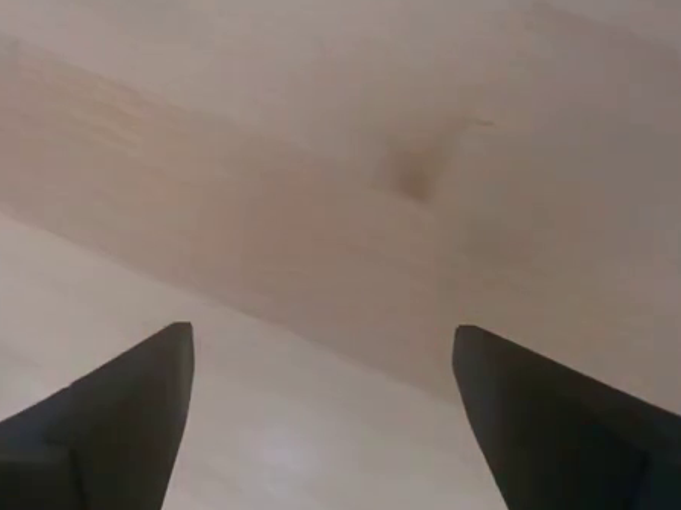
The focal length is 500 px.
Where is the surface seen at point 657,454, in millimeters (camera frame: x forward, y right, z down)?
(58, 35, 22)

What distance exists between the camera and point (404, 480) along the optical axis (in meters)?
0.150

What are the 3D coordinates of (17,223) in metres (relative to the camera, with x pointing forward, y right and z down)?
(0.138, -0.097, -0.010)

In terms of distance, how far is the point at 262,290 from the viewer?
13.6 centimetres

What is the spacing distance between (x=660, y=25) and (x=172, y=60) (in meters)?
0.107

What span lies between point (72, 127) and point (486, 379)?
0.394ft

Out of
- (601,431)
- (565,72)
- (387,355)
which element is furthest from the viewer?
(387,355)

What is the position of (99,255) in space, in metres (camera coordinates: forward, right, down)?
(0.138, -0.071, 0.000)

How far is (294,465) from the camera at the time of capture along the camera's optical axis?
0.503 feet

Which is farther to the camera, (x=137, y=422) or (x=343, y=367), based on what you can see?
(x=343, y=367)

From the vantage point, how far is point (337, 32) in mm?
114

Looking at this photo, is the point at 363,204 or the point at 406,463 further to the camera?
the point at 406,463

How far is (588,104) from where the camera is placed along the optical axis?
0.374ft

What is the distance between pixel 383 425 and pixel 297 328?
0.038m

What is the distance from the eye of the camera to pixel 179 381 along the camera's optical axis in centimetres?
8.4

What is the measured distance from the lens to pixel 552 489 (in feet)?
0.250

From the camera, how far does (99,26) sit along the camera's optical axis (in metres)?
0.119

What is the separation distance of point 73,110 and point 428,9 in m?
0.093

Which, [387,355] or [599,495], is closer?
[599,495]

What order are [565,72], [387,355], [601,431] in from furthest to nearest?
1. [387,355]
2. [565,72]
3. [601,431]

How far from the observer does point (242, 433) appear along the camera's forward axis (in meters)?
0.152

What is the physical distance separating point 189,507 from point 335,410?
6.8cm
